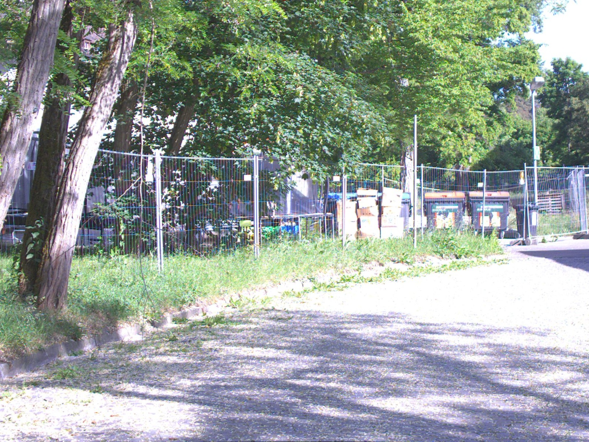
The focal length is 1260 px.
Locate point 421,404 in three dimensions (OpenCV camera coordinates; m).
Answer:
(0.89, 1.28, 8.85)

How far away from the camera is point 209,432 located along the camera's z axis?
25.7 feet

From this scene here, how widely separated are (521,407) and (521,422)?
20.2 inches

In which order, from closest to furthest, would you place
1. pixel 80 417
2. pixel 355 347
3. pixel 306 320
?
1. pixel 80 417
2. pixel 355 347
3. pixel 306 320

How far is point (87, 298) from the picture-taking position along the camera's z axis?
1315 cm

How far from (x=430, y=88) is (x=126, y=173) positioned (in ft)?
58.3

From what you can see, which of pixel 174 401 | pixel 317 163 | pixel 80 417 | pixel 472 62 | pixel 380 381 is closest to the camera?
pixel 80 417

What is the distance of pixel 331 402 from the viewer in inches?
347

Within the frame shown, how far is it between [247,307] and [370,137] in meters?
5.76

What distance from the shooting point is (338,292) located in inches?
708

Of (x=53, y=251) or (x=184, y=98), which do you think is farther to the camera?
(x=184, y=98)

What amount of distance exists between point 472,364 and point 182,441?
12.8ft

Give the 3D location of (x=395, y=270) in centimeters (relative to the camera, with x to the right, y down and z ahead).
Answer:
(179, 86, 2232)

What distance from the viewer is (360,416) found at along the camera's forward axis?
8.29 m

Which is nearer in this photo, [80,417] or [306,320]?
[80,417]

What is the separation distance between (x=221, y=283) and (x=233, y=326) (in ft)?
11.0

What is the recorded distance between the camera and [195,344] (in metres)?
12.3

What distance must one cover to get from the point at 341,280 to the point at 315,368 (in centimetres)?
886

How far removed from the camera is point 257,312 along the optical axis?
50.2ft

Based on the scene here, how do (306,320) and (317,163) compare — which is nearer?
(306,320)

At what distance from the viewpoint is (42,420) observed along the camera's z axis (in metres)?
8.46

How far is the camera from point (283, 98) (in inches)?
852

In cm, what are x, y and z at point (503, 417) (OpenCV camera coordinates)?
(138, 129, 831)
